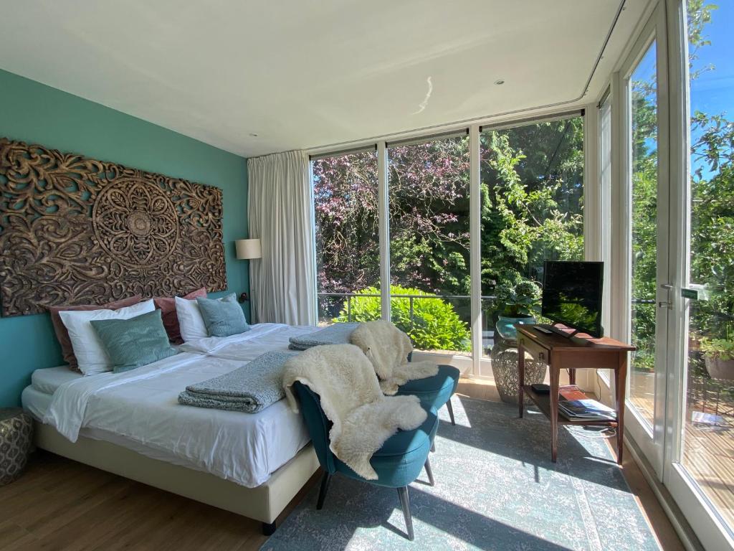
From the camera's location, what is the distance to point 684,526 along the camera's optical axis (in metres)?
1.52

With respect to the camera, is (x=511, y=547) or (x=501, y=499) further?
(x=501, y=499)

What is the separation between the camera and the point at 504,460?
215 centimetres

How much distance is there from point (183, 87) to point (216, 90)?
237 mm

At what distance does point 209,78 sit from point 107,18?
0.70 meters

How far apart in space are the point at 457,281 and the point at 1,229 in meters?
3.88

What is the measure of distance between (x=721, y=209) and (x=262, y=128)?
359 cm

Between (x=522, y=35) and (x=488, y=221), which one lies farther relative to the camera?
(x=488, y=221)

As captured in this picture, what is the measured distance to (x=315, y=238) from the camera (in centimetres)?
433

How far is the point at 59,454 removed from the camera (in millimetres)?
2164

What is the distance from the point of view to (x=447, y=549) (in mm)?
1493

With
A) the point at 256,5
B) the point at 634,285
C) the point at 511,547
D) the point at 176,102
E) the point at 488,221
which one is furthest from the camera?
the point at 488,221

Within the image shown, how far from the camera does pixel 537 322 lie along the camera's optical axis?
3.25m

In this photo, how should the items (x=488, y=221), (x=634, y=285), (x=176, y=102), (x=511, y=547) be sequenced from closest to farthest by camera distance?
(x=511, y=547) < (x=634, y=285) < (x=176, y=102) < (x=488, y=221)

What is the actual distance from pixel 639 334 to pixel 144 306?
3871 millimetres

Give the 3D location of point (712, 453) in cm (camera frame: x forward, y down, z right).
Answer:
(141, 77, 151)

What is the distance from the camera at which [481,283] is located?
141 inches

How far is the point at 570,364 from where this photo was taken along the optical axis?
2.08 meters

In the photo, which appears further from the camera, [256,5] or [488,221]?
[488,221]

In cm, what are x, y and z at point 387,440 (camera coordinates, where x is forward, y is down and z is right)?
(161, 81, 10)

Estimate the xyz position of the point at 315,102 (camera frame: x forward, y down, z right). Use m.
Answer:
(2.92, -1.55, -0.47)

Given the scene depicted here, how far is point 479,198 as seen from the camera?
3539 mm

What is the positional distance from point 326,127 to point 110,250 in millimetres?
2356
